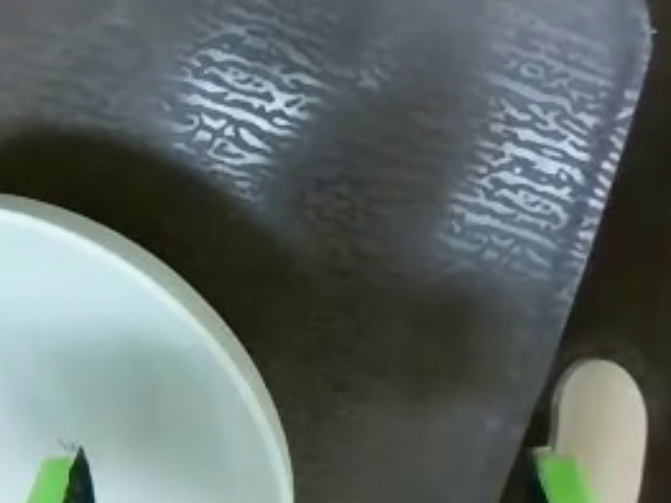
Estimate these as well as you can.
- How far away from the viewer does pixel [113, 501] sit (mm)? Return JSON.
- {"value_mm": 165}
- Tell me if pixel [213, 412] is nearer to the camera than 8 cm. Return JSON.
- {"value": false}
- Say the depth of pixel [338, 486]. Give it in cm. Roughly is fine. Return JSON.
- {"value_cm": 21}
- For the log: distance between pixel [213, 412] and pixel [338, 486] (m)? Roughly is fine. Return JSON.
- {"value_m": 0.07}
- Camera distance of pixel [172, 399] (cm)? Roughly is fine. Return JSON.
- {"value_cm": 15}
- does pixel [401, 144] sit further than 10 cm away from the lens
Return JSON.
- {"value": true}
